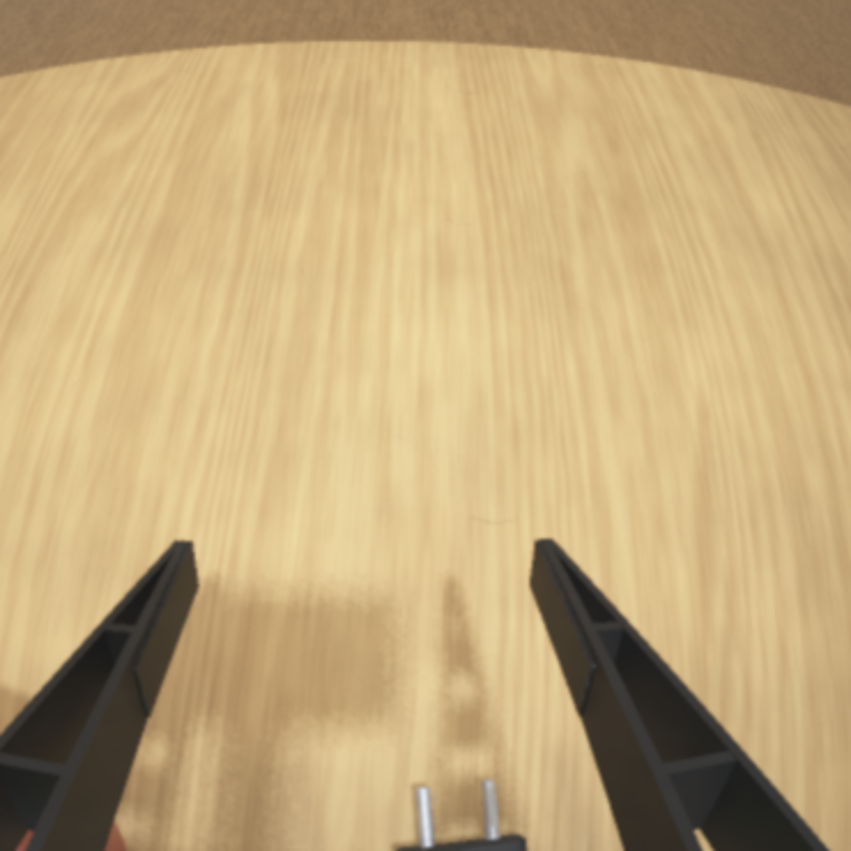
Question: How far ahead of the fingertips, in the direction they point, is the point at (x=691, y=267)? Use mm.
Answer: roughly 172 millimetres

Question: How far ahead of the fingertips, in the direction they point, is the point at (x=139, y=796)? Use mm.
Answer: roughly 18 millimetres

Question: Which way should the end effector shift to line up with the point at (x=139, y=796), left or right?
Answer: left

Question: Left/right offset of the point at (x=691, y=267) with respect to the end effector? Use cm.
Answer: right 15.1 centimetres

